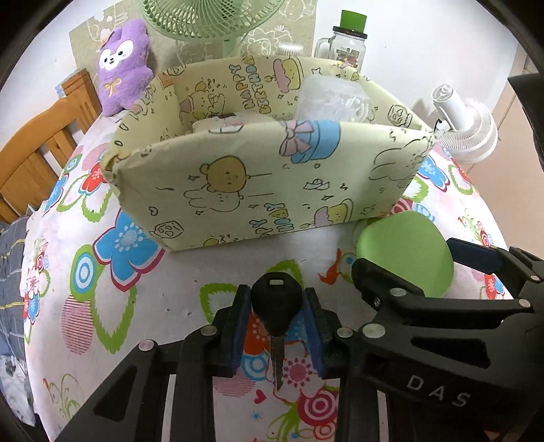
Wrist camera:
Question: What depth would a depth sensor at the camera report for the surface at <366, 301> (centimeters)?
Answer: About 9.3 cm.

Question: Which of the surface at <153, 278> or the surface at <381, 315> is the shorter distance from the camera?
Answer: Closer: the surface at <381, 315>

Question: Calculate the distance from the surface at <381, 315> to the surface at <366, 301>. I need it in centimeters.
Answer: Approximately 2.5 cm.

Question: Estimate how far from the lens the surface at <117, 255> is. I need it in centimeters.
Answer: Depth: 14.8 cm.

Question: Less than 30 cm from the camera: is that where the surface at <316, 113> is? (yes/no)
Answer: Yes.

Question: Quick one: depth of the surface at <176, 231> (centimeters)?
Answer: The depth is 12.2 cm.

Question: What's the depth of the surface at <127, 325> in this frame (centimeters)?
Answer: Its depth is about 12.3 cm.

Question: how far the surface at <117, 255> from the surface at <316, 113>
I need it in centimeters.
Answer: Approximately 20.8 cm.

